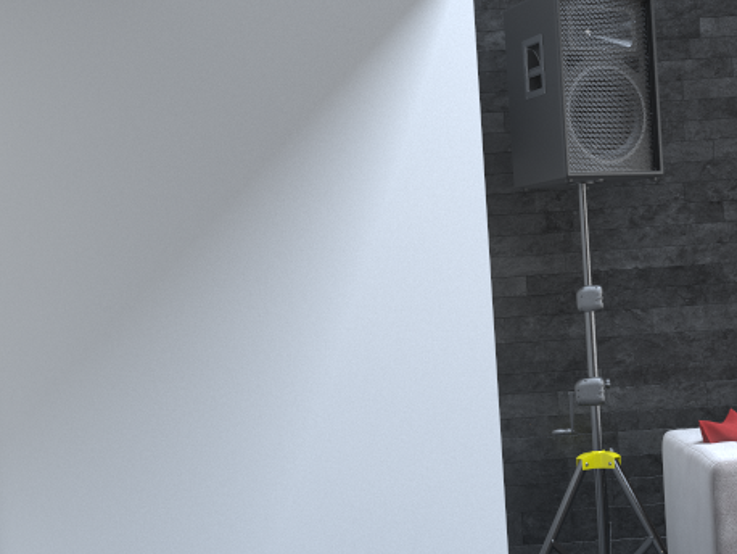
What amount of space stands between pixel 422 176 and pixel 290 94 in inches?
18.0

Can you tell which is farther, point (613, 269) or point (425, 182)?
point (613, 269)

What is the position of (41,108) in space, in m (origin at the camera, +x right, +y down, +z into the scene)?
(-0.96, -0.49, 4.29)

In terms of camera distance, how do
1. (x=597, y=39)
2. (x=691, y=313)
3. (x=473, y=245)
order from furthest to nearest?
(x=691, y=313) → (x=597, y=39) → (x=473, y=245)

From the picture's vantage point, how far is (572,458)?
5.80 meters

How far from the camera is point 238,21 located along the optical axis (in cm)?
426

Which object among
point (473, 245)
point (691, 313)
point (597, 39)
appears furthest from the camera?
point (691, 313)

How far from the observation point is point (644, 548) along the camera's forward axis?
17.1 ft

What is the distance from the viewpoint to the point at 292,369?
4243 millimetres

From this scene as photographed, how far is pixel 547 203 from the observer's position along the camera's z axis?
19.1ft

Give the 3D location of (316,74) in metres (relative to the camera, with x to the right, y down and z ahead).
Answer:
(-0.15, -0.59, 4.25)

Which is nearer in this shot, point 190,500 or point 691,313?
point 190,500

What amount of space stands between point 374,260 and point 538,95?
1354 millimetres

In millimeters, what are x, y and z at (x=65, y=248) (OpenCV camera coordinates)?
(-890, -81, 4279)

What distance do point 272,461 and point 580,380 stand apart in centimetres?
156

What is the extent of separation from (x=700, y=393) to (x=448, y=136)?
6.93 ft

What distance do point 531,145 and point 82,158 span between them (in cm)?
180

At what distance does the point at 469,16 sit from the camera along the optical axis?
4.22m

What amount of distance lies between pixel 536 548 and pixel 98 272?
7.90ft

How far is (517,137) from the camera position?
17.9 feet

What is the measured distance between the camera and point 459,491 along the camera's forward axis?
4.21 metres

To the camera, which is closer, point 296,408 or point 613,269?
point 296,408

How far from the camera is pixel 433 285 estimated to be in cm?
422
